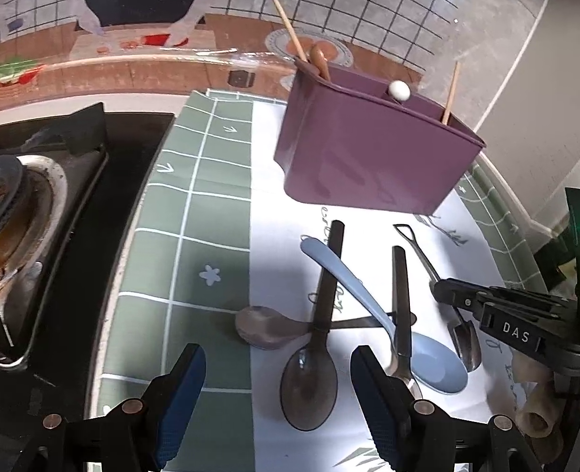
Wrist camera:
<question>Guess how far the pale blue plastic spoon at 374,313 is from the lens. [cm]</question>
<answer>19.1 centimetres, roughly.</answer>
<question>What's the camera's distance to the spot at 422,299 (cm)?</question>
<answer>I'd estimate 21.9 centimetres.</answer>
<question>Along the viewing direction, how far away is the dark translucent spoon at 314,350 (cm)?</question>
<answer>It's roughly 16.3 centimetres from the lens.</answer>
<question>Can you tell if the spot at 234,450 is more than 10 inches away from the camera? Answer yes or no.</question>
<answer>No</answer>
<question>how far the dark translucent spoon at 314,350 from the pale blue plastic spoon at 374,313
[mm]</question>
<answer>It's about 55 millimetres.</answer>
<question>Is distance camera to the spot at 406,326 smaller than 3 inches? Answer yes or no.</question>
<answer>No</answer>
